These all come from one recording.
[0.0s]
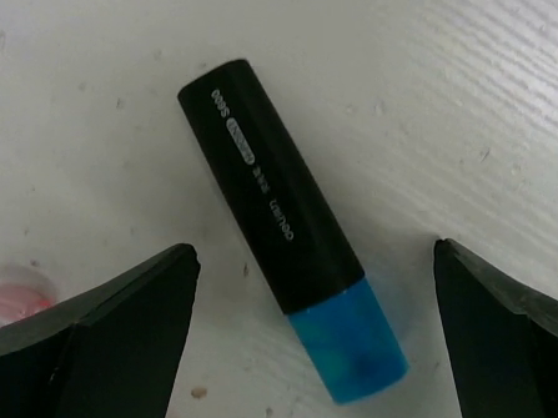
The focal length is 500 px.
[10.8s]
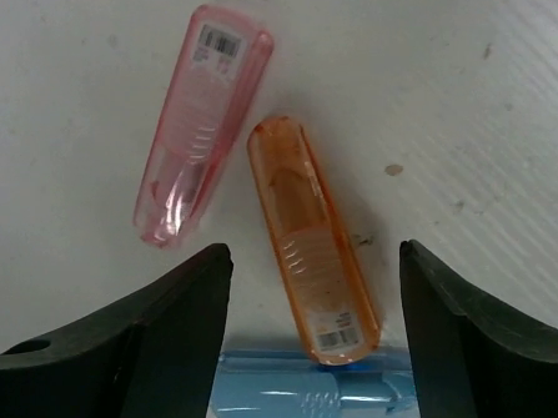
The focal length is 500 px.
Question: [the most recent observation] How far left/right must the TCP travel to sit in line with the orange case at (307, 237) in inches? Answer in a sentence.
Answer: With respect to the gripper tips, the lateral displacement of the orange case at (307, 237) is 0.1in left.

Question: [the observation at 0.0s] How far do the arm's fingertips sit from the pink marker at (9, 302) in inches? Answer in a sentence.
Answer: Measured from the fingertips, the pink marker at (9, 302) is 3.9in away.

